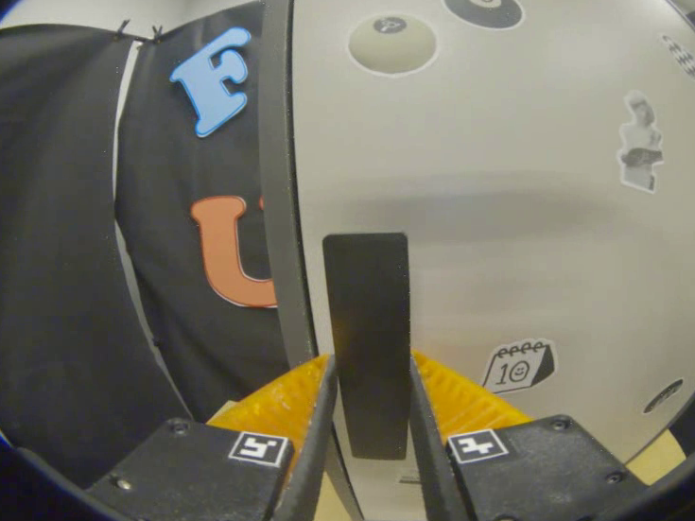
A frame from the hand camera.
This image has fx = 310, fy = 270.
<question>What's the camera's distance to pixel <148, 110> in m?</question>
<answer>Around 0.70 meters</answer>
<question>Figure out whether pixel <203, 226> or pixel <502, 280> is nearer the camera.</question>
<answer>Pixel <502, 280></answer>
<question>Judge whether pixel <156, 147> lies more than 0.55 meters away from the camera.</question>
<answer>Yes</answer>
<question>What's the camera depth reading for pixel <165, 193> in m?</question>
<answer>Around 0.74 meters</answer>
